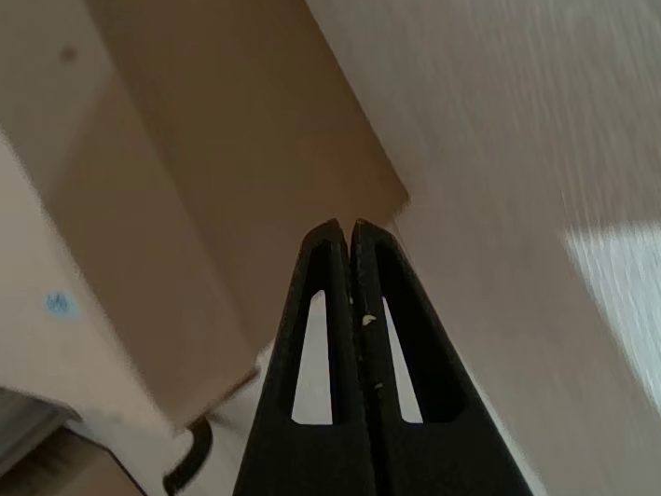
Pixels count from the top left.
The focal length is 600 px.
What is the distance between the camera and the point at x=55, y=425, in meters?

Measured from the camera, the point at x=55, y=425 is 1.250 meters away.

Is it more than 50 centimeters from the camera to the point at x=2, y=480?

Yes

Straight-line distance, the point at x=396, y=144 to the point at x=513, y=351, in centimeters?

Straight-line distance, the point at x=396, y=144 to the point at x=513, y=351: 12.2 centimeters.

